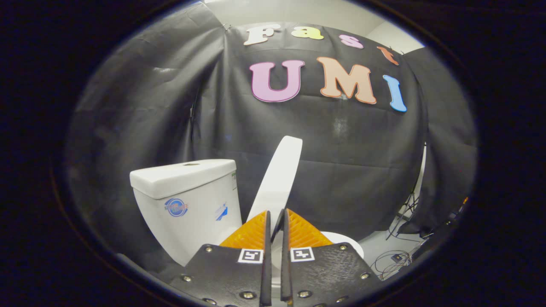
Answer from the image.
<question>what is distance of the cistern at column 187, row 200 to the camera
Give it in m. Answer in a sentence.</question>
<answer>The cistern at column 187, row 200 has a depth from the camera of 0.233 m.</answer>
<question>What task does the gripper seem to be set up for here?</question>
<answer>Probably handling a toilet's lid or seat</answer>
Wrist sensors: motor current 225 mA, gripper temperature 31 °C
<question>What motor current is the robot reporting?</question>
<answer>The motor current is 225 mA.</answer>
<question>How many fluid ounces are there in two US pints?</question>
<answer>Two US pints is 32 US fluid ounces.</answer>
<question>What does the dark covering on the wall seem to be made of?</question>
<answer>Cloth or similar sheeting</answer>
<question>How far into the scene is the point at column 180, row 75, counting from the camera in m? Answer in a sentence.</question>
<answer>The photo places the point at column 180, row 75 at a depth of 0.439 m.</answer>
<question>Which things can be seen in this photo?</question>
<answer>There is a white toilet with its lid up, a dark draped backdrop, colourful letters and a gripper with orange fingers.</answer>
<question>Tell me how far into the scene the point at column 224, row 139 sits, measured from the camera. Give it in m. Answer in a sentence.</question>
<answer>From the look of it, the point at column 224, row 139 is 0.804 m from the camera.</answer>
